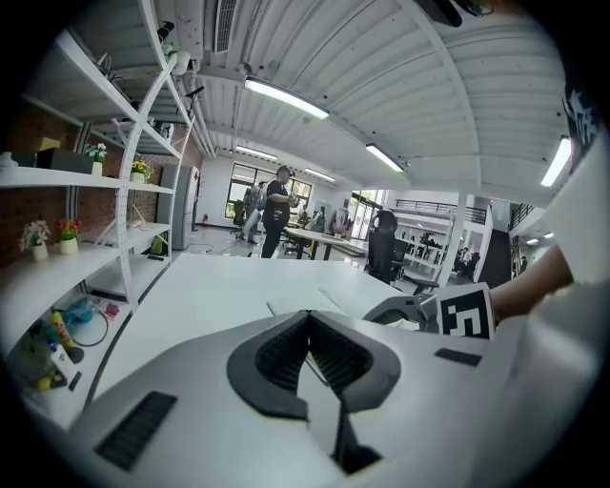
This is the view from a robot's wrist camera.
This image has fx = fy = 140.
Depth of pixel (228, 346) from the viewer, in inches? 3 in.
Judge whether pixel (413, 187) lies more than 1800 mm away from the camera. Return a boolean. True
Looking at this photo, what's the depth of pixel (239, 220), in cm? 435 cm.
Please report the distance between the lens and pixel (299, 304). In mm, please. 334 mm.
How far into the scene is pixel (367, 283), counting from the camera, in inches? 22 in.
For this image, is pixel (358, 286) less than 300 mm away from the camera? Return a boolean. False
